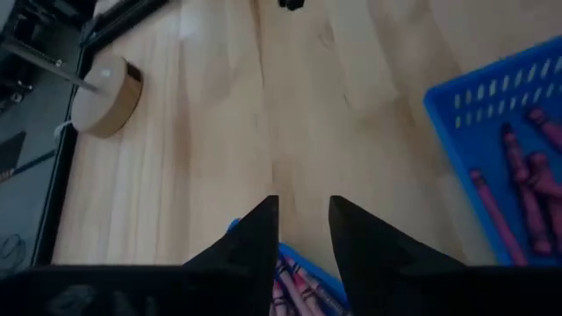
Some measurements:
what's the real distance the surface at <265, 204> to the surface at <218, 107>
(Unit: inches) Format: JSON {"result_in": 11.2}
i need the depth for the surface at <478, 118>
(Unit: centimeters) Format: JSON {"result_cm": 20.2}
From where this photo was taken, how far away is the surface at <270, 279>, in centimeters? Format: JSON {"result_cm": 7.9}
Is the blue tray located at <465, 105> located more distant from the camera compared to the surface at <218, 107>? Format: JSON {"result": false}
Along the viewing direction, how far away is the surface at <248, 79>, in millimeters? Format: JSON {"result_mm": 347}
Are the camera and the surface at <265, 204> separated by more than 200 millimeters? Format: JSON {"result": false}
